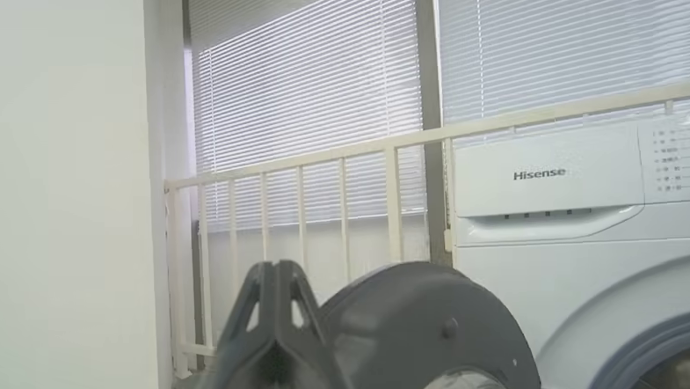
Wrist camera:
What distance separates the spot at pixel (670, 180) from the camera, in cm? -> Depth: 52.3cm.
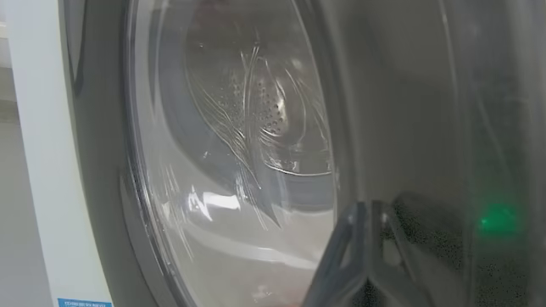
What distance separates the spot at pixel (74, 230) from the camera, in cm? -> Depth: 55.6cm.
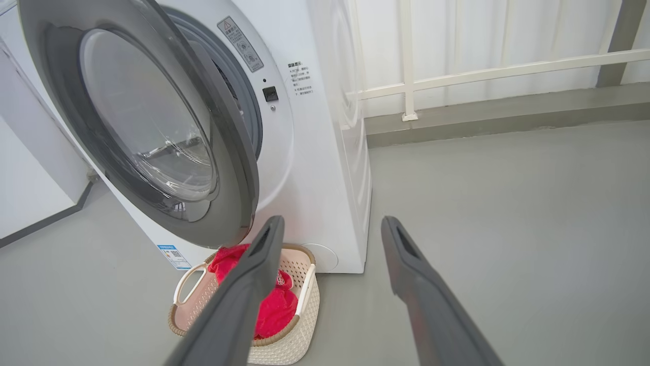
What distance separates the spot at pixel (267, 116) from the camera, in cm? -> Depth: 45.1cm.
